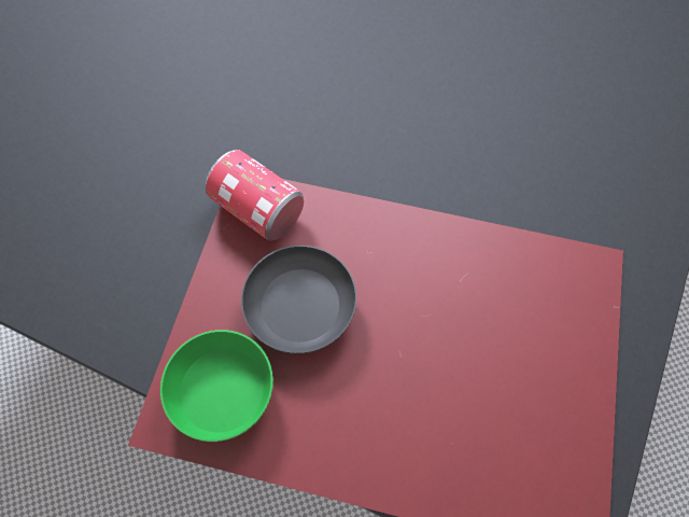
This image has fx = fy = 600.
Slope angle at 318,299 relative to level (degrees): 0
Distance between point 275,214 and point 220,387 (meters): 0.213
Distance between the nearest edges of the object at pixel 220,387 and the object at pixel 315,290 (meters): 0.006
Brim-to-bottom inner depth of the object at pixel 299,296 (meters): 0.027
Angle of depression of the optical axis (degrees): 65
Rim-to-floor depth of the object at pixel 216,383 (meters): 0.031
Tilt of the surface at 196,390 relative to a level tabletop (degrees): 0
